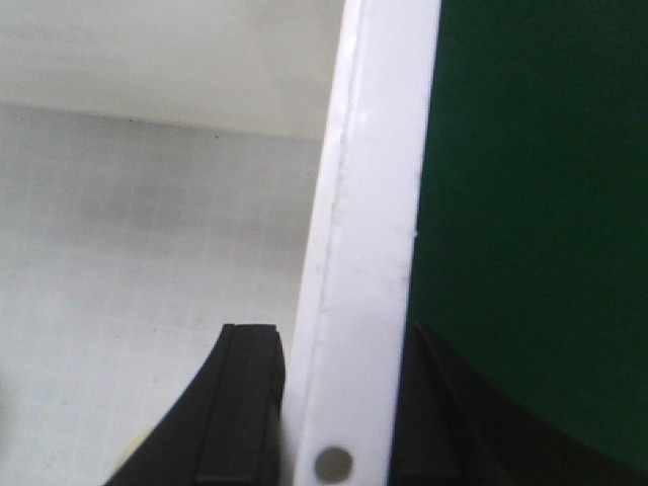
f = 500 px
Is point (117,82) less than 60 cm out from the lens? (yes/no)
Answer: yes
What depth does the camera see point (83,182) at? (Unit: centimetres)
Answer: The camera is 31.5 cm from point (83,182).
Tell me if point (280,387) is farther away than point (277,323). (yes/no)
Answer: no
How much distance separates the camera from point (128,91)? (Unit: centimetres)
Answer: The camera is 27.8 cm from point (128,91).
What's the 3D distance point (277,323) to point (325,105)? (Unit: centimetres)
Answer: I get 12.7 cm.
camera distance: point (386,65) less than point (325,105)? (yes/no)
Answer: yes
